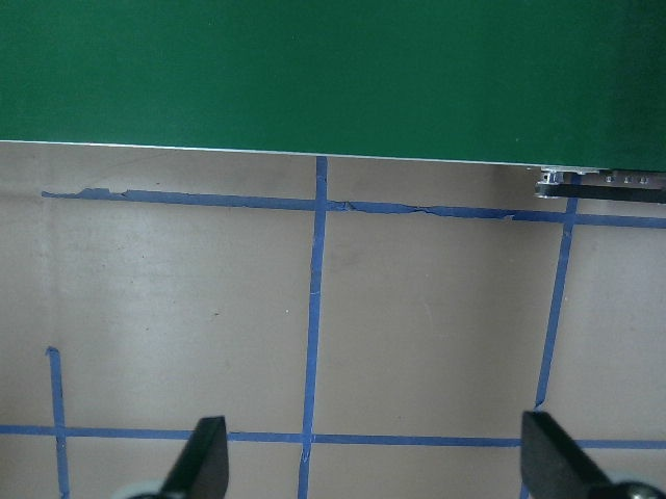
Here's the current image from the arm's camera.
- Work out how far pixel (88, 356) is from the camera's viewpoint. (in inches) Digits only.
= 18.6
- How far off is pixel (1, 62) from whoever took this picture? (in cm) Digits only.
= 34.3
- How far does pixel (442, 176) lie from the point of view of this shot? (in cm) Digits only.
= 44.8
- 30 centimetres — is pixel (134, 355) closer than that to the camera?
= no
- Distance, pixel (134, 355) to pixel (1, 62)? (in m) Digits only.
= 0.275
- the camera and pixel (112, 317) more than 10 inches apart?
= yes
